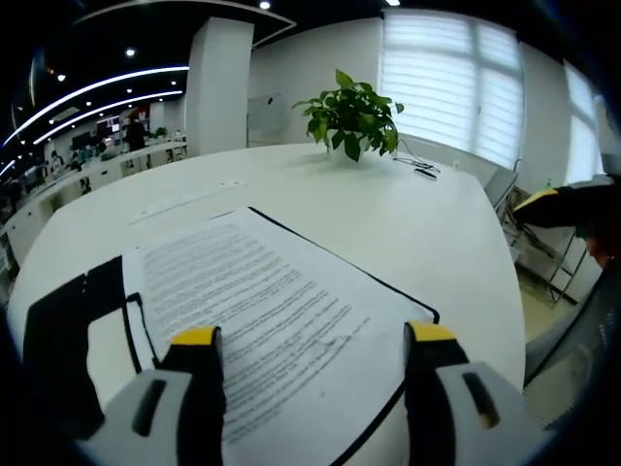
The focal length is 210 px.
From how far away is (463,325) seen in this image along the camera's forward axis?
0.143 meters

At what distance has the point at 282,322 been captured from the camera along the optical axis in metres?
0.141

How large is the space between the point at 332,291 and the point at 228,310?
0.293 feet

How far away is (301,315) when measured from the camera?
5.85 inches

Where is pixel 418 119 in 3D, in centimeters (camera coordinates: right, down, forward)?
(114.0, -121.2, 174.2)

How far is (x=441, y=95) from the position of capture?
145.7cm

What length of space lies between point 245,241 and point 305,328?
13.3 cm

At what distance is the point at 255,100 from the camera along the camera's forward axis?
2.815 m

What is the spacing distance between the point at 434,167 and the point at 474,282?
108.7cm

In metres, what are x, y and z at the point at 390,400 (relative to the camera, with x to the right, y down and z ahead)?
(0.050, 0.108, 0.091)

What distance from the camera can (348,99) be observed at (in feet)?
2.043

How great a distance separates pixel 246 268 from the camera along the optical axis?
0.190 meters

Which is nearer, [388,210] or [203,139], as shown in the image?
[388,210]

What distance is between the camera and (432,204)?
1.427ft

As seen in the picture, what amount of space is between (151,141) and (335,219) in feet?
16.441

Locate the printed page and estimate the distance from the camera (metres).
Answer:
(252, 290), 0.166 metres

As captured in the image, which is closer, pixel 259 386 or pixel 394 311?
pixel 259 386
